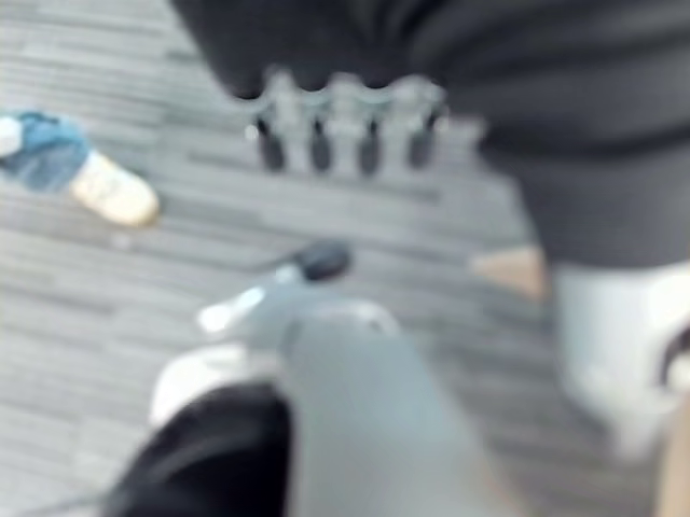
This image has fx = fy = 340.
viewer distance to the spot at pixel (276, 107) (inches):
5
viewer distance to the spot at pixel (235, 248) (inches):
24
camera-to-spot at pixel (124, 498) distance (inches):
6
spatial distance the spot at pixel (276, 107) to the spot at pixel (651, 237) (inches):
5
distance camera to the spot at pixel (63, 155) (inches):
21
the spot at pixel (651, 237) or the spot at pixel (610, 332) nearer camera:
spot at pixel (651, 237)
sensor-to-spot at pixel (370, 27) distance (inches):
3
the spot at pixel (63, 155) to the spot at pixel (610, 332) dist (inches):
28
